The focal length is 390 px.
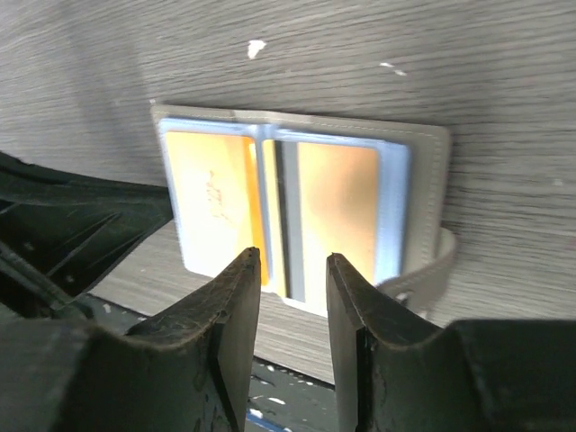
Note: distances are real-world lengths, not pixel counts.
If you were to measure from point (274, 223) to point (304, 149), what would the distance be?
44mm

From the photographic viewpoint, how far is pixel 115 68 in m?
0.236

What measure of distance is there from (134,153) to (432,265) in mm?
199

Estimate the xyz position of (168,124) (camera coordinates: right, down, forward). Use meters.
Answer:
(-0.062, -0.048, 0.206)

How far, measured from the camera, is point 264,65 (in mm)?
177

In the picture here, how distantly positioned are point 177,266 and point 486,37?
9.13 inches

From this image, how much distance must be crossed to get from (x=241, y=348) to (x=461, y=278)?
0.104 meters

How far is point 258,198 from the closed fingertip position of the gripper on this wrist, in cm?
5.5

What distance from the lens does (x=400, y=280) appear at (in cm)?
14.3

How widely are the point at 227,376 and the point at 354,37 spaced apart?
0.422 feet

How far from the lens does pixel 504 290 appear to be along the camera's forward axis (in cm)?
15.3

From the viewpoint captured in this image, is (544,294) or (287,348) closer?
(544,294)

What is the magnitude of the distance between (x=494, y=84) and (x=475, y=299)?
87 millimetres

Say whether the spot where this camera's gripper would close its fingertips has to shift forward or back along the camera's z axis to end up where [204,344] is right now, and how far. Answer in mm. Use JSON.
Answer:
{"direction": "back", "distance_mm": 83}

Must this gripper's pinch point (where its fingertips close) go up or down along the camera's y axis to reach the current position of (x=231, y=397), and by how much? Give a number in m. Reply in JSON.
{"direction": "down", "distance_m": 0.025}

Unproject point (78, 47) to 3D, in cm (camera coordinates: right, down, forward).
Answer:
(-13.2, -10.6, 24.8)

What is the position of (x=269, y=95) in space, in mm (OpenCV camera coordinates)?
(-8, -56, 181)

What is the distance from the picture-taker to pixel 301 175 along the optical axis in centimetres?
17.6

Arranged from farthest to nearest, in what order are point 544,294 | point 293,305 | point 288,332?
1. point 288,332
2. point 293,305
3. point 544,294

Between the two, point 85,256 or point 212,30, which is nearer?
point 212,30

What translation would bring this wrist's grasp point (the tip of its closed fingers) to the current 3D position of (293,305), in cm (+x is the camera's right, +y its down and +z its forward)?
(0.2, 3.1, 6.1)

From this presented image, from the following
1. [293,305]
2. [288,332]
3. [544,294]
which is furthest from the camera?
[288,332]

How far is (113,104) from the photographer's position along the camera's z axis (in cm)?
24.9

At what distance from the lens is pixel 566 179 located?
5.00 inches

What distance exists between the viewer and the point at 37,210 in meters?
0.195

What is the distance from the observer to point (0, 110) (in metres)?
0.343

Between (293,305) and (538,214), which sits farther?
(293,305)
